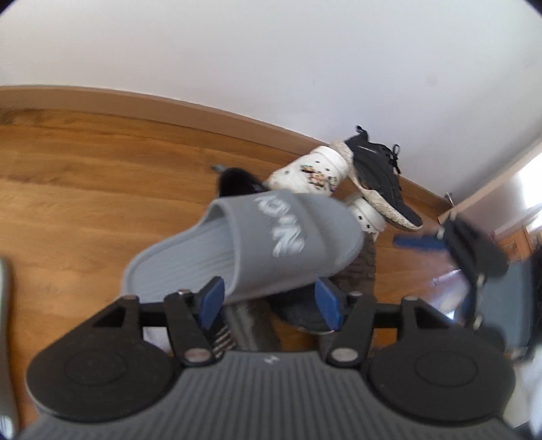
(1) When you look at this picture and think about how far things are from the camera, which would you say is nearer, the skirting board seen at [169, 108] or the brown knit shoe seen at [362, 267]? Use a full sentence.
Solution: Of the skirting board seen at [169, 108] and the brown knit shoe seen at [362, 267], nearest the camera position is the brown knit shoe.
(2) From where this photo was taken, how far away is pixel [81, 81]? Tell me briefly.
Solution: Pixel [81, 81] lies at roughly 32.3 cm from the camera.
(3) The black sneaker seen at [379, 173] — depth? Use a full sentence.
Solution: Seen from the camera, the black sneaker seen at [379, 173] lies at a depth of 45.0 cm.
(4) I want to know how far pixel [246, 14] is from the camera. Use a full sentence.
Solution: Relative to the camera, pixel [246, 14] sits at a depth of 31.2 cm.
